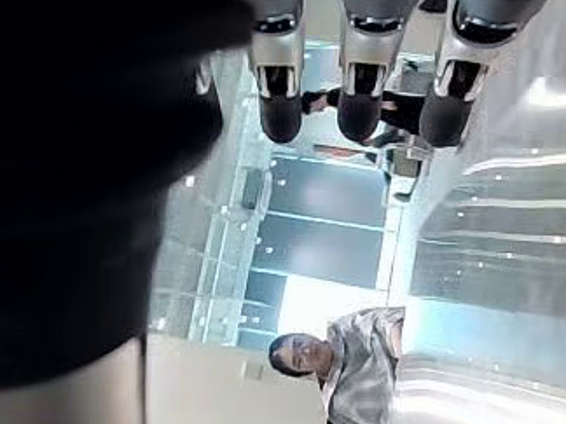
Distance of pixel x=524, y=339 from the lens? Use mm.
242 mm.

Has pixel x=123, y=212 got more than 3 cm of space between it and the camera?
Yes.

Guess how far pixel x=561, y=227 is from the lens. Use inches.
8.7 in.

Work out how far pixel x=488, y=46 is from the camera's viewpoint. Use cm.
12.2 cm.

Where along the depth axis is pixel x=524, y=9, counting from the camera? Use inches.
4.0 in.

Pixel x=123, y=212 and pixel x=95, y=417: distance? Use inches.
1.0 in.

